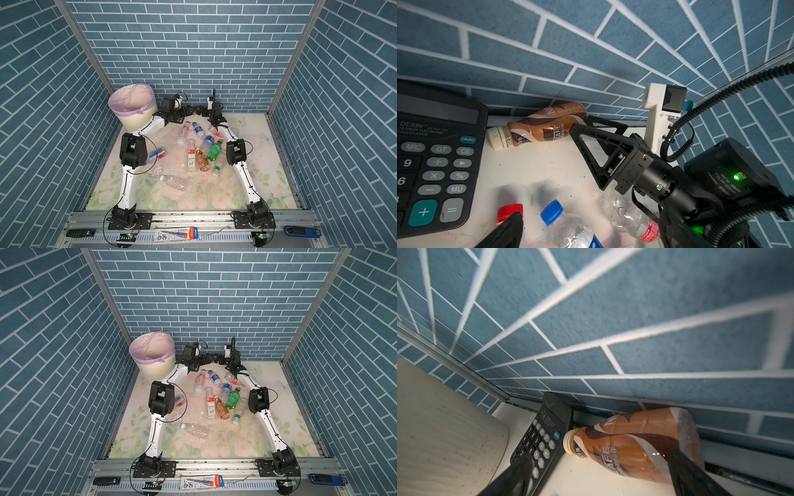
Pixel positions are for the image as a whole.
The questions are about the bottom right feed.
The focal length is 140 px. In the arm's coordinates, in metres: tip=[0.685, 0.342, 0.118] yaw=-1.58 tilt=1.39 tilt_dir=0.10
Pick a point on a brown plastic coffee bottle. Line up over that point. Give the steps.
Brown plastic coffee bottle: pixel (633, 441)
Going straight down, the gripper lands at: (643, 493)
Offset right in the picture ≈ 0.018 m (as if seen from straight overhead; perspective puts the point's pixel left of the landing spot)
Offset up in the picture ≈ 0.019 m
Picture right, in the arm's axes = (cos(yaw), sin(yaw)) = (cos(-1.58), sin(-1.58)) = (-0.009, -1.000)
Picture up, in the arm's axes = (-sin(yaw), cos(yaw)) = (1.000, -0.009)
Move = offset right · picture right + offset up · picture up = 0.018 · (-0.009, -1.000) + 0.019 · (1.000, -0.009) = (0.019, -0.018) m
Target = tip + move = (0.685, 0.342) + (0.019, -0.018) = (0.704, 0.324) m
Length of the move = √(0.019² + (-0.018)²) = 0.026 m
Already lined up (within 0.02 m)? 0.026 ≥ 0.02, so no
